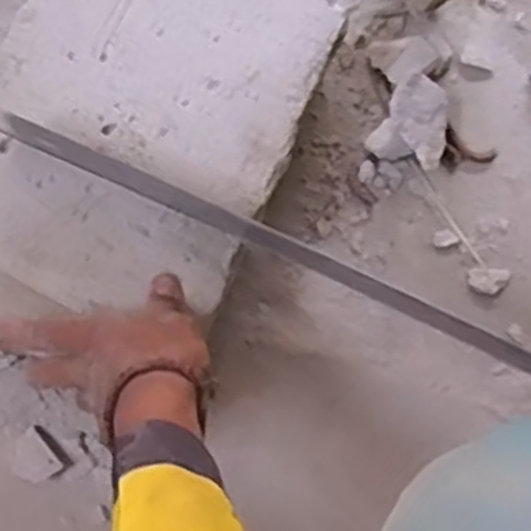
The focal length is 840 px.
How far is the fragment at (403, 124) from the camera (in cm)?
62.8
